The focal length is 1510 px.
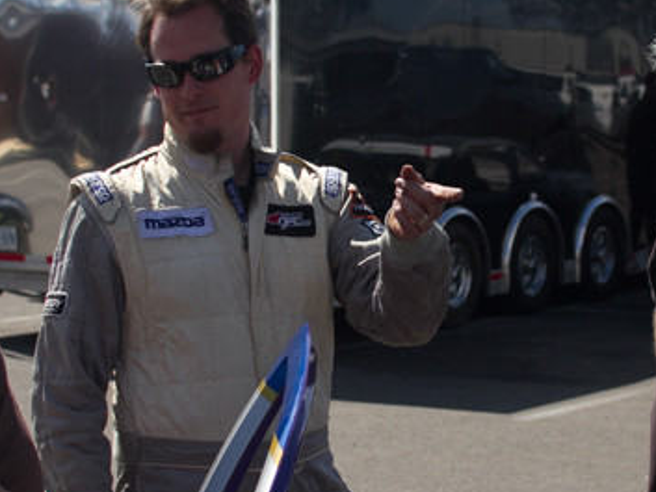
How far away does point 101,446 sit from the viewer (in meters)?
2.90

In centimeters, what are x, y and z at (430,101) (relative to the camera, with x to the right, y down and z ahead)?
(78, -111, 1151)

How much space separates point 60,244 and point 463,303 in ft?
30.0

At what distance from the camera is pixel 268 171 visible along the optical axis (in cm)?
306

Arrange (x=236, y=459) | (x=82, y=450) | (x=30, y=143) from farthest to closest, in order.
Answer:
(x=30, y=143)
(x=82, y=450)
(x=236, y=459)

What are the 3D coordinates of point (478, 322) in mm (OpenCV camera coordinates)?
(1285, 650, 12859)

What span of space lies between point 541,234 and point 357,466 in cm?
574

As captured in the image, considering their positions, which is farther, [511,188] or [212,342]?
[511,188]

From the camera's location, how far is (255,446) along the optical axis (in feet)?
7.14

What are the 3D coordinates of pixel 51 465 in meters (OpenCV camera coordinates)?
(-0.51, 0.41, 2.87)

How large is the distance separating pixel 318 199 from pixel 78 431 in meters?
0.66

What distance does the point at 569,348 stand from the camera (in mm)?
11463

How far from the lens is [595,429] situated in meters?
8.54

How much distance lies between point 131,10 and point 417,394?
3.44 meters

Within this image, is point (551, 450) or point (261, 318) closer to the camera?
point (261, 318)

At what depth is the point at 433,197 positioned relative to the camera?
280cm

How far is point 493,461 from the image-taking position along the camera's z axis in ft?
25.6

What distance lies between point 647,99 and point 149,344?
458 inches

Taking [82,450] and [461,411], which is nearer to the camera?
[82,450]

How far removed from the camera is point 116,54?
10.9 meters

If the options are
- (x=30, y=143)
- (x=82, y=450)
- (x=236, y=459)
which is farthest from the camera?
(x=30, y=143)

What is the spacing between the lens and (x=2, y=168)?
11.5 m

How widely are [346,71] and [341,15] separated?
39cm
